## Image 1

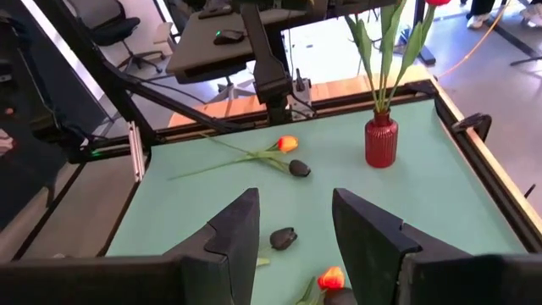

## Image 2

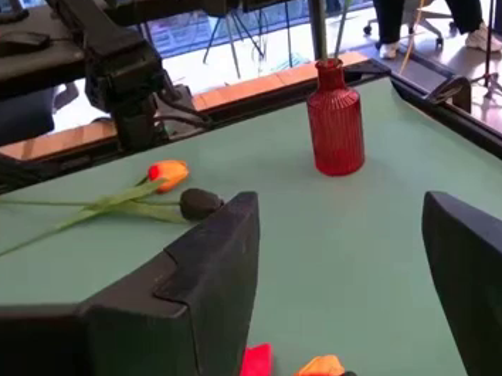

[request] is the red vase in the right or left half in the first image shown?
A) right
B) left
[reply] A
